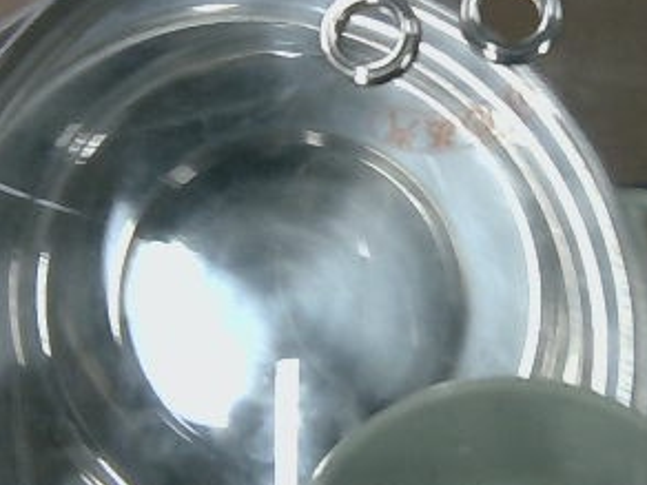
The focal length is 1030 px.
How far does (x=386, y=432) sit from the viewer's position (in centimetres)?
16.0

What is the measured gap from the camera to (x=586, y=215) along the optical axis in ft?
0.95

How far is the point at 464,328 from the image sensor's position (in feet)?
1.03

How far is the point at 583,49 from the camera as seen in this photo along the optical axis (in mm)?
399

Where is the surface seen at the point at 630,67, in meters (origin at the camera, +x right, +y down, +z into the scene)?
(0.123, -0.070, 0.402)

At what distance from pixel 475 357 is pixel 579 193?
0.206 ft

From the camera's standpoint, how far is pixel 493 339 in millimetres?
315

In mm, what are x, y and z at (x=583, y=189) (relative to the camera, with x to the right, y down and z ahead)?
(74, -15, 286)

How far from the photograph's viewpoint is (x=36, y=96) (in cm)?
22.5

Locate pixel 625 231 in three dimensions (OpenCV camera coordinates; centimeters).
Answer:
(8.7, -0.3, 29.0)

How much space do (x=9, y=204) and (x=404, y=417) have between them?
0.12 metres

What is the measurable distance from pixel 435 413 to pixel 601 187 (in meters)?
0.14

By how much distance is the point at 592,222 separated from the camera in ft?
0.95

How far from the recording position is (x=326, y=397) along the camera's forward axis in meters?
0.32

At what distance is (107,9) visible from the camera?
8.43 inches
